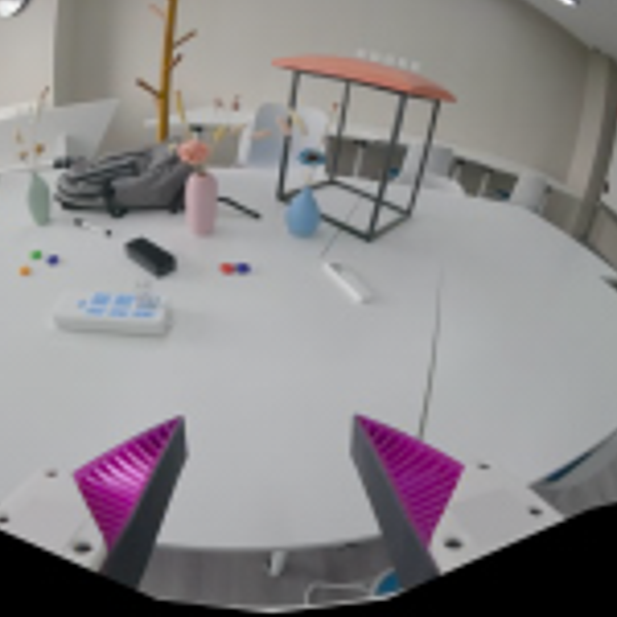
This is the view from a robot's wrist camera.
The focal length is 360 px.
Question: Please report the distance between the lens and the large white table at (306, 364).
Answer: 58.6 centimetres

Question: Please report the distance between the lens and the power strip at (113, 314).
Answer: 54.5 centimetres

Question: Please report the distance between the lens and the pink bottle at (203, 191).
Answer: 79.7 centimetres

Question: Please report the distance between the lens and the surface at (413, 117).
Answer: 283.3 centimetres

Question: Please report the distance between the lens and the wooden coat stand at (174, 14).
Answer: 99.6 centimetres

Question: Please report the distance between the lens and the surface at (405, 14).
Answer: 218.8 centimetres

